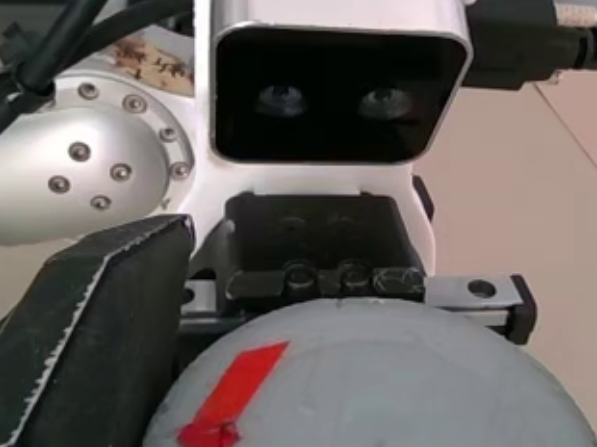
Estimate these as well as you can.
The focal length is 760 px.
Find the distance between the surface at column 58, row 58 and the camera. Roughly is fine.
0.14 meters
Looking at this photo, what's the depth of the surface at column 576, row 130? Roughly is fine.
0.56 meters
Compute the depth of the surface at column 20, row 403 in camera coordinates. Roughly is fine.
0.06 meters
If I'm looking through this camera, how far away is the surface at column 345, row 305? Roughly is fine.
0.09 meters
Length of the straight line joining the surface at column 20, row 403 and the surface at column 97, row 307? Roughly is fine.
0.01 meters
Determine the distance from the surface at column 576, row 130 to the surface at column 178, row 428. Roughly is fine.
0.53 meters
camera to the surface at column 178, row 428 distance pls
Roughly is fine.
0.08 meters
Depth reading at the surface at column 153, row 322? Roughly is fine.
0.08 meters
